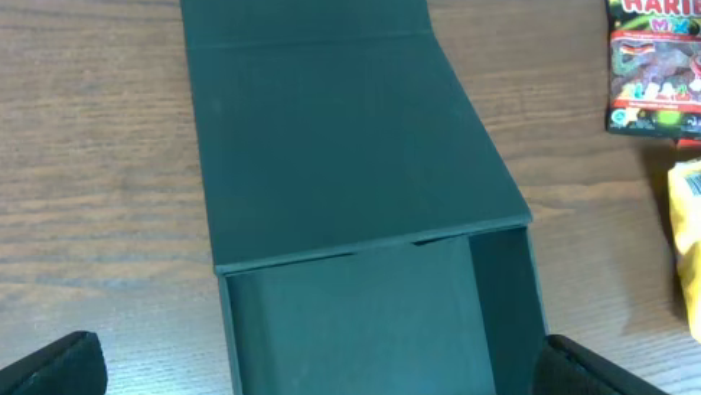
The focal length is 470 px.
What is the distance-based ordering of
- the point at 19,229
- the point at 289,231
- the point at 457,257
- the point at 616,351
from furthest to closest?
1. the point at 616,351
2. the point at 457,257
3. the point at 19,229
4. the point at 289,231

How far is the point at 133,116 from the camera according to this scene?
0.326 meters

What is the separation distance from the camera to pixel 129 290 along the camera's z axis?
0.312 m

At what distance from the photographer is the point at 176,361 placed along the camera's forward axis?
0.316 metres

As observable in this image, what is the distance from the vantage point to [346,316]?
34.9cm

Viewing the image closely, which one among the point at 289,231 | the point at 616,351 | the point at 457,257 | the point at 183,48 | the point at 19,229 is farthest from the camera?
the point at 616,351

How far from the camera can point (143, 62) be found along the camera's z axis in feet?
1.088

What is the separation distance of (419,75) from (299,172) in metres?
0.136

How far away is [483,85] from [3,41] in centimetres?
36.9

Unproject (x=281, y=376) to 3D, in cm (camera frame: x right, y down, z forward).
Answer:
(-4.9, 12.8, 33.1)

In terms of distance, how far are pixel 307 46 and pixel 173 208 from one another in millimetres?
162

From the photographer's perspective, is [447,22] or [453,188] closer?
[453,188]

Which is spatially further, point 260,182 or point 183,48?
point 183,48

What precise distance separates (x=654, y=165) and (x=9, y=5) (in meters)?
0.542

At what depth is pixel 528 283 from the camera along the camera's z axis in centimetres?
30.7

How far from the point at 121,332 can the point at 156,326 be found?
0.023 metres

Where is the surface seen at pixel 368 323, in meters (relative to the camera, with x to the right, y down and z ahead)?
(0.012, 0.094, 0.352)

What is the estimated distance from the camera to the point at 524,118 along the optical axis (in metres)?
0.410

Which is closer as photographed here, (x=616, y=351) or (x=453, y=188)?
(x=453, y=188)

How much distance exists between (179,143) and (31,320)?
0.154 metres

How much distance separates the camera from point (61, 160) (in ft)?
1.015

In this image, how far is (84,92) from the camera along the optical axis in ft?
1.044

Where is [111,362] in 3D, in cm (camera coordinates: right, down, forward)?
(-16.2, 11.2, 30.4)
